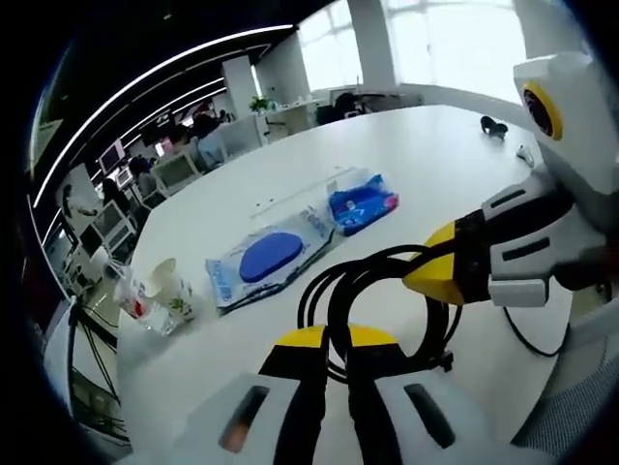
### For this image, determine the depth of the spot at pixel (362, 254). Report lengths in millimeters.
Approximately 296 mm

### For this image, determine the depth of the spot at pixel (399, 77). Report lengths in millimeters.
Approximately 2006 mm

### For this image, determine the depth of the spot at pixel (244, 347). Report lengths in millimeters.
Approximately 216 mm

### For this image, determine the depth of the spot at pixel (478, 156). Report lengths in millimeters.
Approximately 484 mm

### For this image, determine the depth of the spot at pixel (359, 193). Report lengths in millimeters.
Approximately 369 mm

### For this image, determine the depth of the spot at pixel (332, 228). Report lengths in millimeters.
Approximately 306 mm

